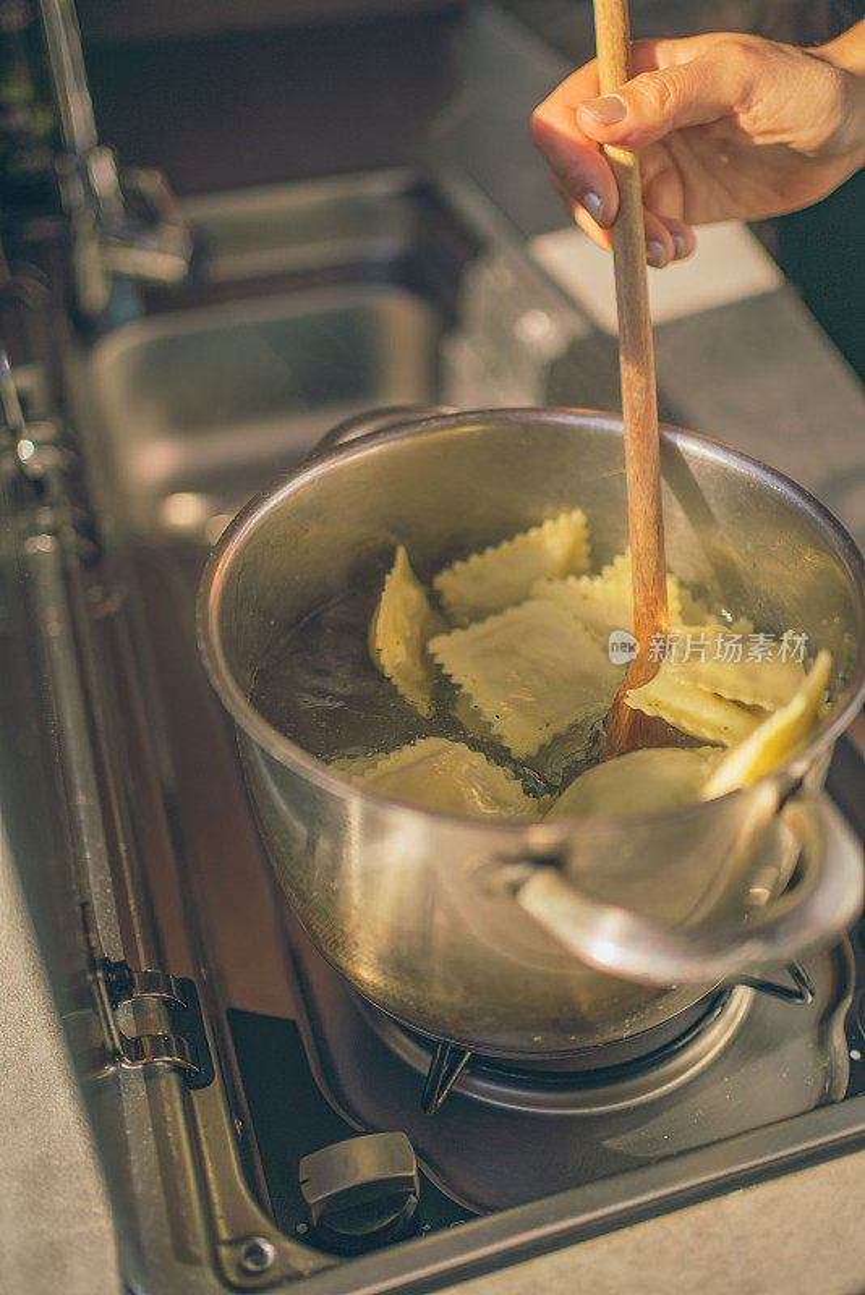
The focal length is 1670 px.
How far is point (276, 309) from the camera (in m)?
0.84
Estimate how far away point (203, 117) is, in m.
0.93
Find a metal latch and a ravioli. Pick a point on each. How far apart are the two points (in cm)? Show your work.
Metal latch: at (154, 1044), depth ≈ 46.4 cm
Ravioli: at (444, 781), depth ≈ 47.2 cm
Difference across the image ≈ 10.8 cm
Depth difference = 47.2 − 46.4 = 0.8 cm
Straight-line distance = √(difference across the image² + depth difference²) = √(10.8² + 0.8²) = 10.8 cm
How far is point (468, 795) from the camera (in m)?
0.47
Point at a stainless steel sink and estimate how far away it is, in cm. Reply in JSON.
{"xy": [321, 342], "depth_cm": 86.4}
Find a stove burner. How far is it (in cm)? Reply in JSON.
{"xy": [575, 1070], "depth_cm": 48.4}
